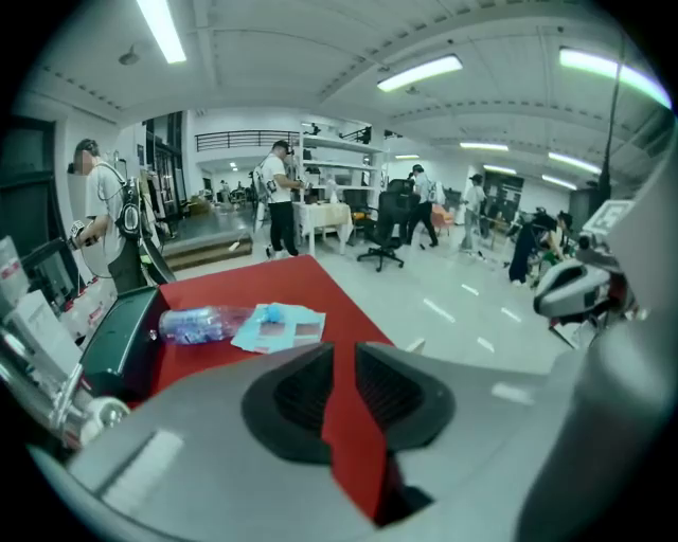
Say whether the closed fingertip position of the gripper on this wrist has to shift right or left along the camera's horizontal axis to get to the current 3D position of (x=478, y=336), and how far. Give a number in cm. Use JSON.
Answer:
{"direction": "right", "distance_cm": 128.5}

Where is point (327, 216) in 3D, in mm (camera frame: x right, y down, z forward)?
(-175, -617, 2045)

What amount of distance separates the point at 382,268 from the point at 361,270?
1.064 feet

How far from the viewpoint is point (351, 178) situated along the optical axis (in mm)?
3340

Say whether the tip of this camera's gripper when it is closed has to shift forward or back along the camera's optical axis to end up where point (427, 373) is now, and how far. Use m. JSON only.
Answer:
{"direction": "back", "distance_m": 0.045}

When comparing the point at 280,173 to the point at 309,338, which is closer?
the point at 309,338

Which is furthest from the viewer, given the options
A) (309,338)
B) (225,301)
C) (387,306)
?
(387,306)

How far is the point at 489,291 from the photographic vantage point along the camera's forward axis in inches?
69.62

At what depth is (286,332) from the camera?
0.27m

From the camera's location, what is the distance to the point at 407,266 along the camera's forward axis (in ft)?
7.59

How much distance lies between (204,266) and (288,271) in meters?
2.50

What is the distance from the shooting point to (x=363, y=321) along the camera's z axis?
31.3 cm

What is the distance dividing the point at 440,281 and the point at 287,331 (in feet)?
7.39

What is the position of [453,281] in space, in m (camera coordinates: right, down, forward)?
(1.599, 0.250, 1.998)

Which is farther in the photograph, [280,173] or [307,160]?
[307,160]

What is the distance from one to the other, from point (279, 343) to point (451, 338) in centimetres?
151.7

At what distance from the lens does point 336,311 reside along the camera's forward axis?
0.34 m

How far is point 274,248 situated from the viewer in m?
2.31

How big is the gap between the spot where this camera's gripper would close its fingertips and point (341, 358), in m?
0.16

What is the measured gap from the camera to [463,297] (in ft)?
5.49

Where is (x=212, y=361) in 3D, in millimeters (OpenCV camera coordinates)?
(-218, 167, 203)

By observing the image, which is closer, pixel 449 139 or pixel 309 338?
pixel 309 338

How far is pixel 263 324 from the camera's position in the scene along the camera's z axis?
0.28 meters

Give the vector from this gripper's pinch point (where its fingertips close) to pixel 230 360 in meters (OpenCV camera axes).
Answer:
(-0.193, 0.109, 0.102)

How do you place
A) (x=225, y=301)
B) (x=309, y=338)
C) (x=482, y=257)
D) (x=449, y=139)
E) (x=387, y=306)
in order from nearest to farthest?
1. (x=309, y=338)
2. (x=225, y=301)
3. (x=387, y=306)
4. (x=482, y=257)
5. (x=449, y=139)

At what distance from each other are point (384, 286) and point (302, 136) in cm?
257.4

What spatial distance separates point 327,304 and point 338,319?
0.163 feet
